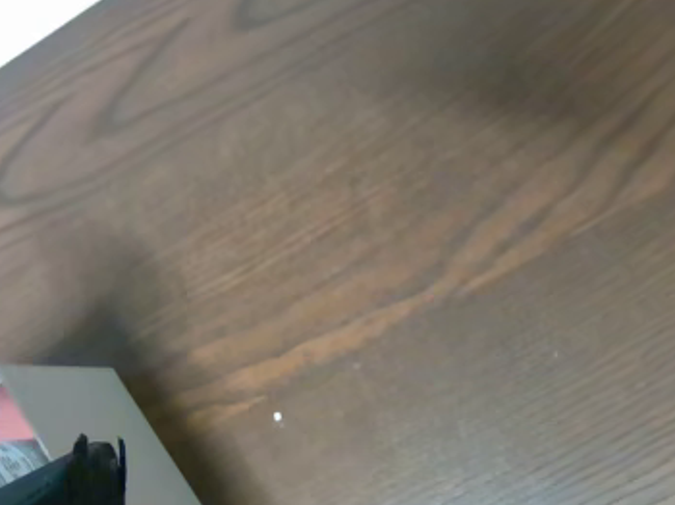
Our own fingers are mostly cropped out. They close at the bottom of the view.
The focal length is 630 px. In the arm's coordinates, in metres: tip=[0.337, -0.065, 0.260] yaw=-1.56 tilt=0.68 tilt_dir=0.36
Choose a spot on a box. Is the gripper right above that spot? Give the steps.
Box: at (41, 403)
Where the gripper would land: (558, 427)
Error right in the image ≈ -0.280 m
Error up in the image ≈ 0.011 m
Image right, in the arm's axes = (cos(yaw), sin(yaw)) = (cos(-1.56), sin(-1.56)) = (0.011, -1.000)
Image up, in the arm's axes = (-sin(yaw), cos(yaw)) = (1.000, 0.011)
Move = error right × image right + error up × image up = -0.280 × (0.011, -1.000) + 0.011 × (1.000, 0.011) = (0.008, 0.280) m
New position = tip + move = (0.337, -0.065) + (0.008, 0.280) = (0.345, 0.215) m
Length of the move = √(0.008² + 0.280²) = 0.280 m
Lined up (within 0.02 m)? 0.280 ≥ 0.02, so no
